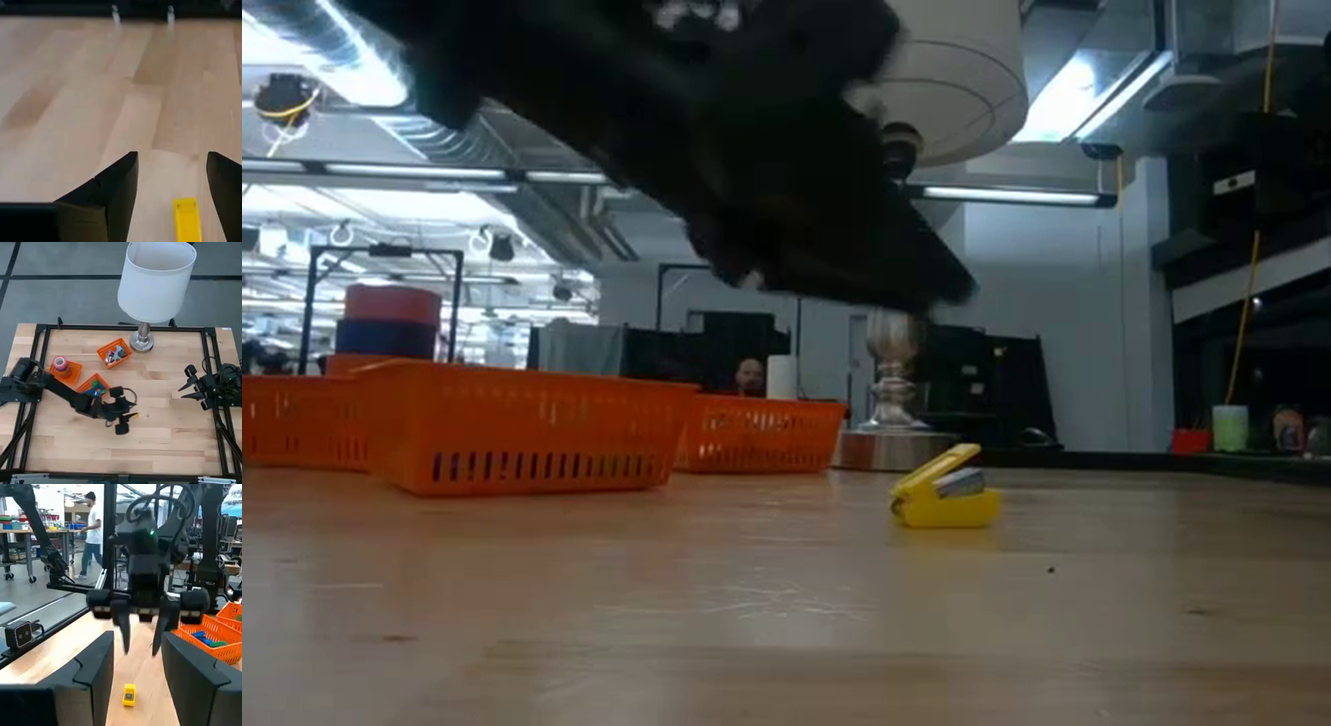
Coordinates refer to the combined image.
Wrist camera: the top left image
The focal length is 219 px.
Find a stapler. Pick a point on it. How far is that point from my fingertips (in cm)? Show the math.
Where the fingertips would meet: at (171, 161), depth ≈ 11.0 cm
Stapler: at (185, 218), depth ≈ 15.6 cm
Ahead = object depth − fingertip depth = 15.6 − 11.0 = 4.6 cm
Right of the fingertips ≈ 1.4 cm
Down from the fingertips ≈ 4.9 cm
Total distance = √(ahead² + right² + down²) = √(4.6² + 1.4² + 4.9²) = 6.9 cm
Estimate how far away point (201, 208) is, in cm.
17.7
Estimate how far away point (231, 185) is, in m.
0.079
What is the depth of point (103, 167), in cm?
20.8
